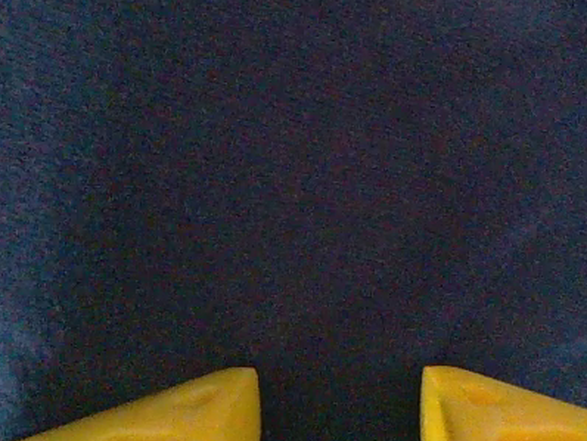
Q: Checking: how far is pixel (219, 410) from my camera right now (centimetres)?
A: about 7.7 cm
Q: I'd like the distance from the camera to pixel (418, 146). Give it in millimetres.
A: about 91 mm
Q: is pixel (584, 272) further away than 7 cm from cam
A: yes
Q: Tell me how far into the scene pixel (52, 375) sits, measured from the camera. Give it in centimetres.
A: about 9.0 cm
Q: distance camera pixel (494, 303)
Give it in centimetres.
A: about 9.8 cm
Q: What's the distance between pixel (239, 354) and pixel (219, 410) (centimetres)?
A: about 1.8 cm
